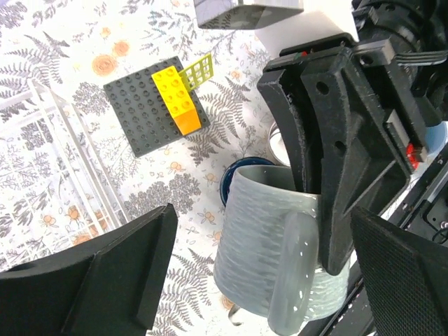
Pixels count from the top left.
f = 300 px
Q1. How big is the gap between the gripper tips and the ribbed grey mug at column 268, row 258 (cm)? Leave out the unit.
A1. 4.6

